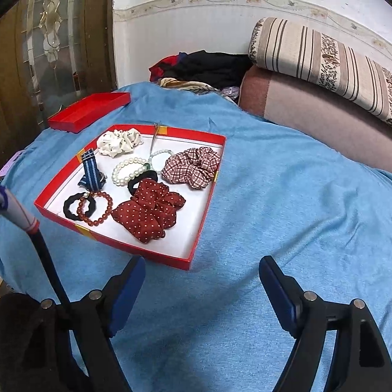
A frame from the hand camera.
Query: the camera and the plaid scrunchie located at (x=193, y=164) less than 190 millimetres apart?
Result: No
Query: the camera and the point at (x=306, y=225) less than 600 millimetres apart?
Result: Yes
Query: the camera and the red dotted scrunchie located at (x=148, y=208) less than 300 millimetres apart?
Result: Yes
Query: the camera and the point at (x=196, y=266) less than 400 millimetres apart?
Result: Yes
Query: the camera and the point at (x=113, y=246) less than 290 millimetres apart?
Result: Yes
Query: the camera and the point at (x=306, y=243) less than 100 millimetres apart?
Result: No
